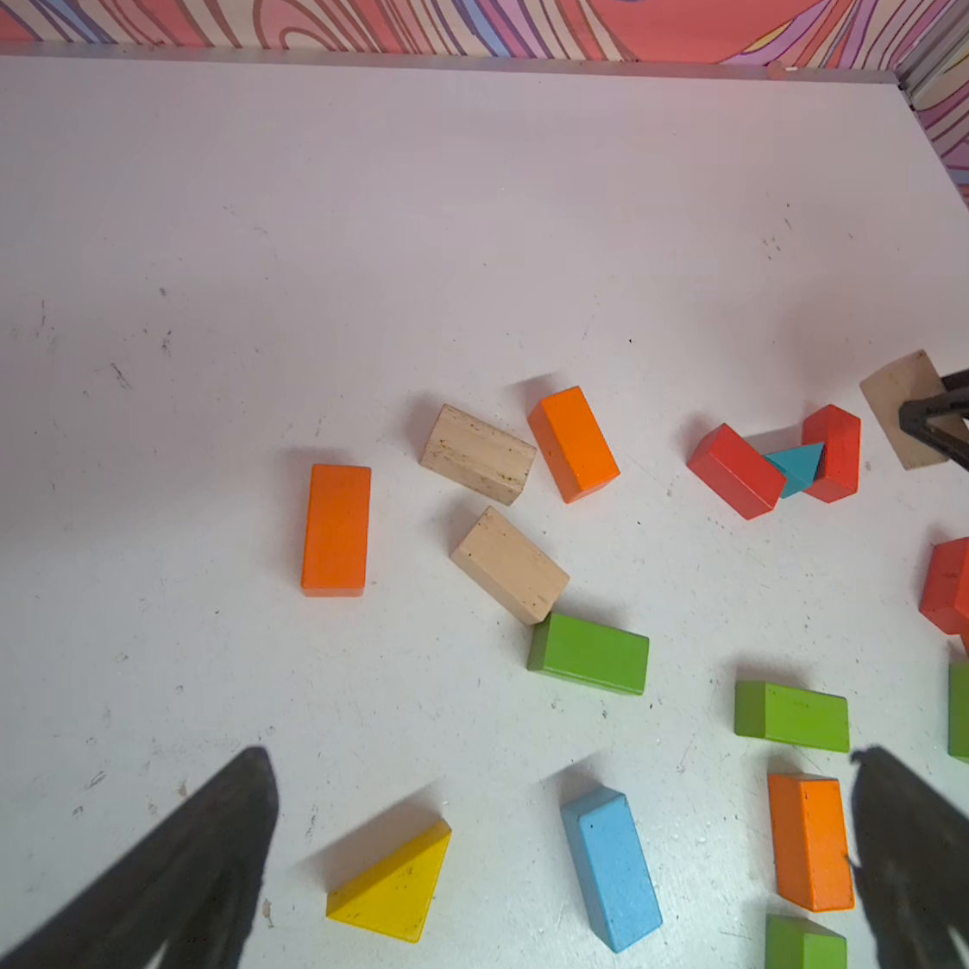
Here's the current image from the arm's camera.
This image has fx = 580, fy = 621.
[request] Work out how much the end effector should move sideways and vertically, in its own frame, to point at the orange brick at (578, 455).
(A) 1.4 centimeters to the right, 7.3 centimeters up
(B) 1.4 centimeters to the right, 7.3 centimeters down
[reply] B
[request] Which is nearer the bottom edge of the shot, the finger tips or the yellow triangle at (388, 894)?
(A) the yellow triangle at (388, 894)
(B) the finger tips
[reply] A
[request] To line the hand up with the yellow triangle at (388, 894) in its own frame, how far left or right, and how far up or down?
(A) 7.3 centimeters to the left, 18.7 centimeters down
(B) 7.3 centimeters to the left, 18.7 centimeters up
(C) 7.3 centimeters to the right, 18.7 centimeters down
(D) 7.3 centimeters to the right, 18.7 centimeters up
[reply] A
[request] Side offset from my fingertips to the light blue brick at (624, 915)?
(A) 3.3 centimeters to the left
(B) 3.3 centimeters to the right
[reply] B
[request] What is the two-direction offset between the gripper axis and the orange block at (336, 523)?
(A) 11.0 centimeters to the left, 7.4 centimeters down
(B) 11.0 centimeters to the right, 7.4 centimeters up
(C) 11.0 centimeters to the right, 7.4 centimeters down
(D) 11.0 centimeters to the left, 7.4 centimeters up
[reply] A
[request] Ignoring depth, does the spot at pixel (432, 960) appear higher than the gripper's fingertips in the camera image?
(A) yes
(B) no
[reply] B
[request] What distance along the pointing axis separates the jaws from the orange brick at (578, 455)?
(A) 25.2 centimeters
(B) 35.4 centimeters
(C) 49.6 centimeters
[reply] A
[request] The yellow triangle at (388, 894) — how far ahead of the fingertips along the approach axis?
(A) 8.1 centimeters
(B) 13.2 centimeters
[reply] A
